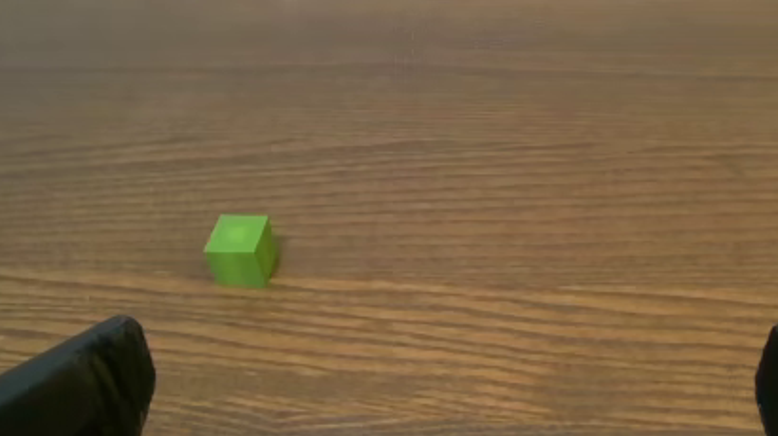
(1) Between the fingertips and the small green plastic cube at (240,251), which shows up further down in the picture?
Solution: the fingertips
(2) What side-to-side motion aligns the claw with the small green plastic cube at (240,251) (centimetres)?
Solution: 11.0 left
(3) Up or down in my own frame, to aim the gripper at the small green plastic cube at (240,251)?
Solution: down
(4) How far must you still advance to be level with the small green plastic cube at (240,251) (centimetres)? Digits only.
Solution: 18.1
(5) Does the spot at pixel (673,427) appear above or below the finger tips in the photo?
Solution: below
